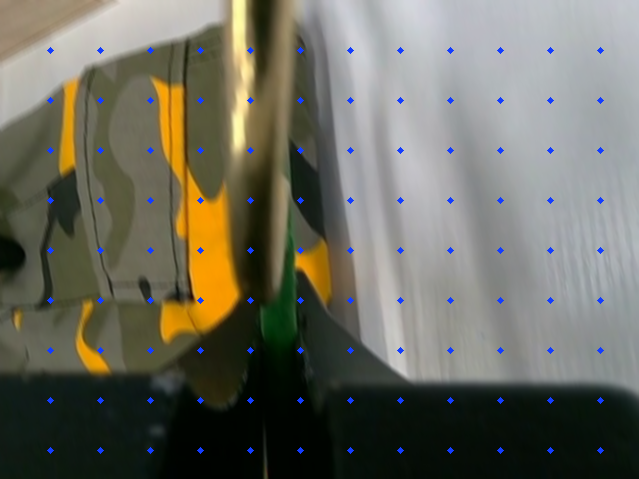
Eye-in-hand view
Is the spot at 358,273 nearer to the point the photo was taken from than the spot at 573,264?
Nope
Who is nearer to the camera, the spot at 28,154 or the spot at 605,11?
The spot at 605,11
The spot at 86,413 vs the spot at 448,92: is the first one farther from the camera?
Nope
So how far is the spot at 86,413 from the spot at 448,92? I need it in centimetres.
20.4 centimeters
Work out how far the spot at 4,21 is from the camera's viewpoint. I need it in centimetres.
36.2 centimeters
